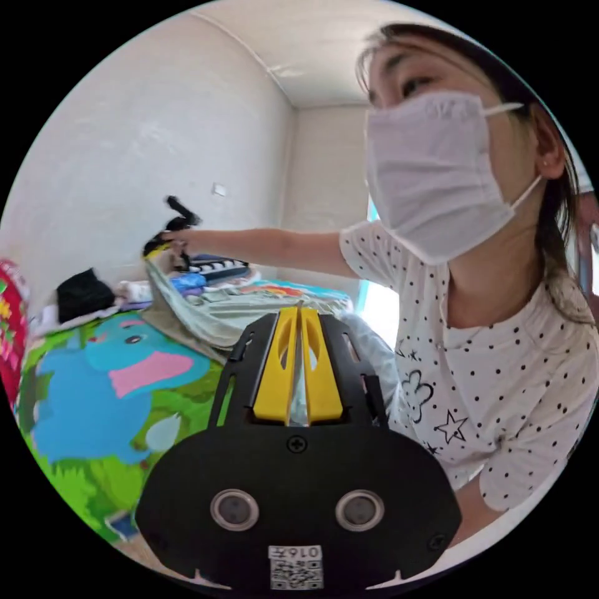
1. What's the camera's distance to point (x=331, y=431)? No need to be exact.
approx. 5 centimetres
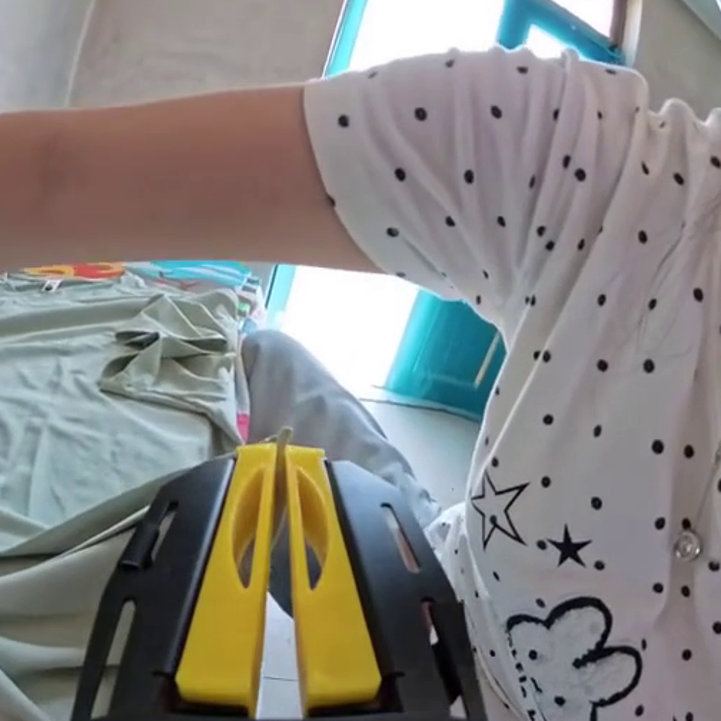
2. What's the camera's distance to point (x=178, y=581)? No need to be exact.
approx. 7 centimetres
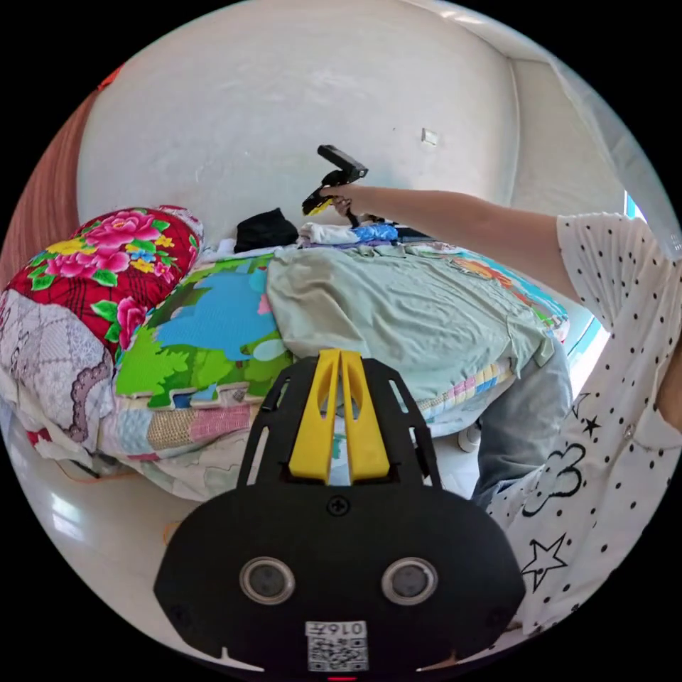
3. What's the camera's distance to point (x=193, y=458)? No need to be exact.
approx. 22 centimetres
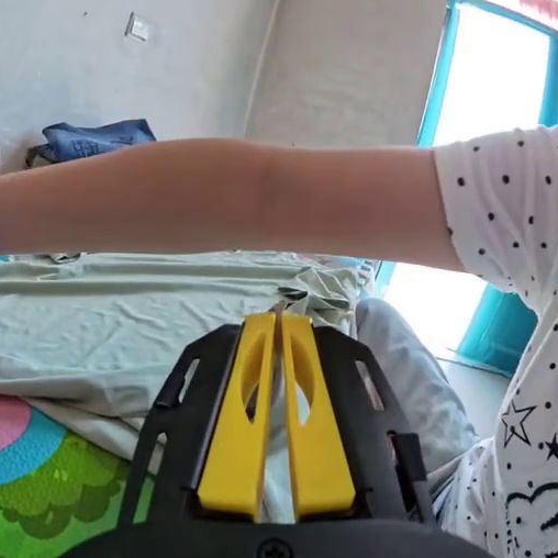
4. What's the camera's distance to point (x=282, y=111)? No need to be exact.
approx. 220 centimetres
